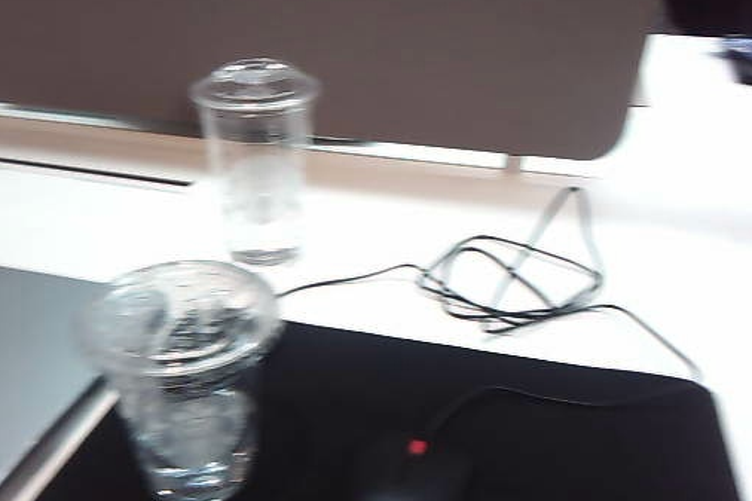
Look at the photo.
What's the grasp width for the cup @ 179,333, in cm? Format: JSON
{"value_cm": 8.1}
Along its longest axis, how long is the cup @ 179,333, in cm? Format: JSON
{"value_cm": 12.0}
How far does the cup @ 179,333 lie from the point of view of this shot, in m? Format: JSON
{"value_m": 0.304}
